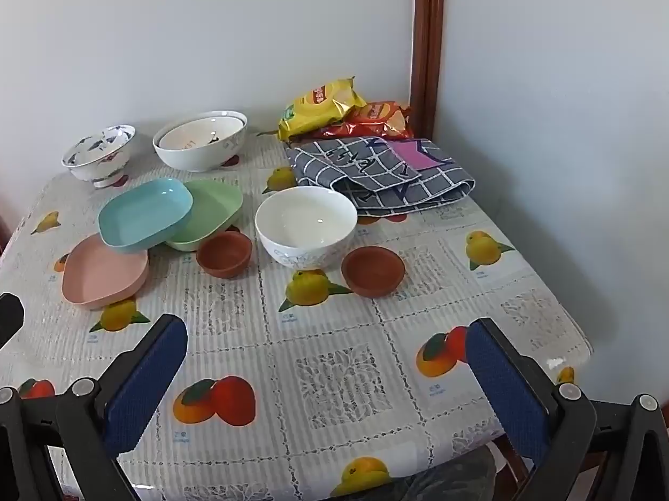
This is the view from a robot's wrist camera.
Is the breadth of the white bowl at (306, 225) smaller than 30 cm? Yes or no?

yes

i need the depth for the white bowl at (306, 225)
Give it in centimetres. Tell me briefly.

Estimated at 43.5 cm.

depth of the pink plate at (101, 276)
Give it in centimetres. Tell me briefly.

Close to 38.3 cm.

